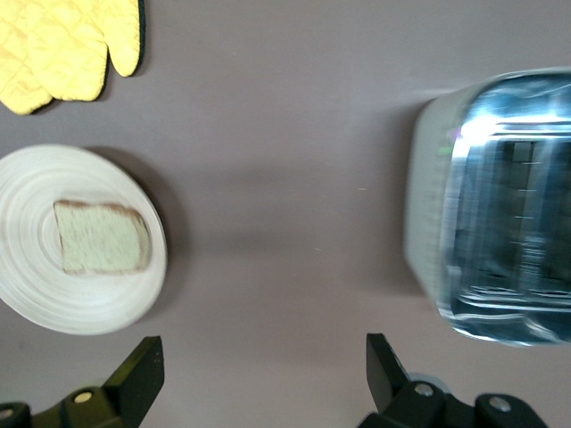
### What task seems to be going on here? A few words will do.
Probably making toast

### Depth estimate for the plate at (90, 308), please.
563 mm.

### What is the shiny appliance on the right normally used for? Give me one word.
Toasting

### How far is pixel (428, 69) located from pixel (75, 318)?
656 mm.

### what depth is the bread at (99, 248) at
536 mm.

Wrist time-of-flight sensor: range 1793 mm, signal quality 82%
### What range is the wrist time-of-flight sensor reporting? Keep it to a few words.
1793 mm

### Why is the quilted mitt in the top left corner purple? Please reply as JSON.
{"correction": "The quilted mitt is not purple; it is yellow."}

### please estimate depth for pixel (131, 267)
537 mm.

